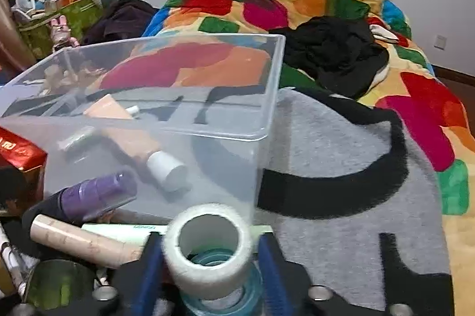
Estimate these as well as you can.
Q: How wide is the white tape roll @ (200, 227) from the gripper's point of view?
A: 3.6 cm
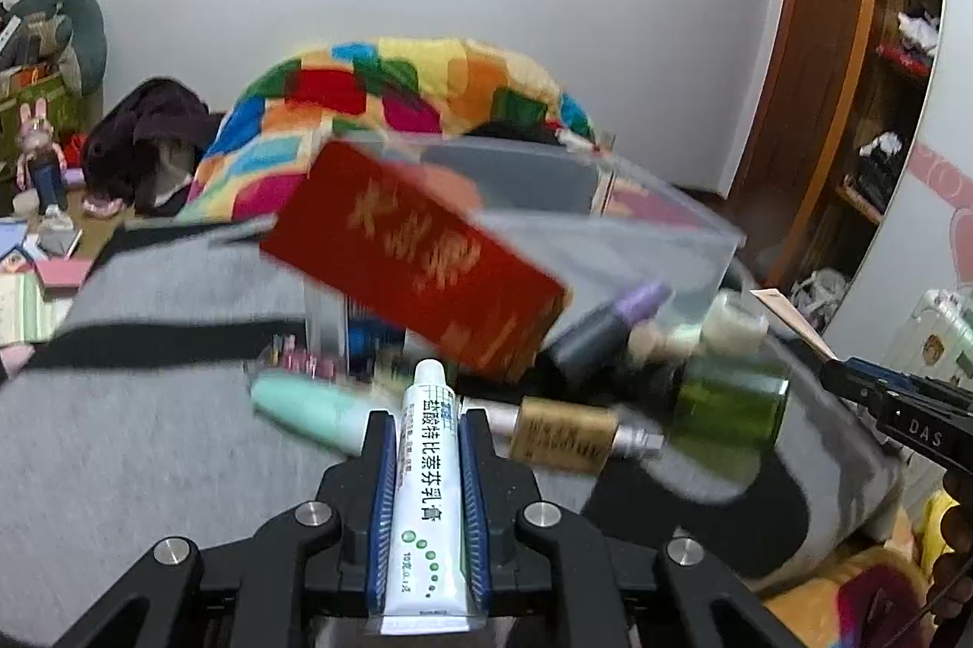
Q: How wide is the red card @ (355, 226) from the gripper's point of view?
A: 5.1 cm
